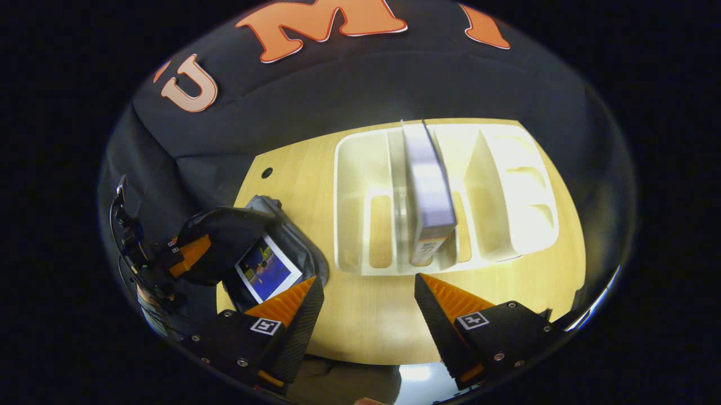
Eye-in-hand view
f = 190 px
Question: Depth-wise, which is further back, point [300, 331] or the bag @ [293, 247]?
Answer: The bag @ [293, 247]

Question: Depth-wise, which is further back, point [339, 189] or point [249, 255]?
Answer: Point [249, 255]

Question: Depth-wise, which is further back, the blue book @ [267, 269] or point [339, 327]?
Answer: The blue book @ [267, 269]

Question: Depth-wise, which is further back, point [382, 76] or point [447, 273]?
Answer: Point [382, 76]

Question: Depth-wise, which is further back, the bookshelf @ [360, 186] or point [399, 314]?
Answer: The bookshelf @ [360, 186]

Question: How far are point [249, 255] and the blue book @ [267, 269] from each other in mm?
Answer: ~84 millimetres

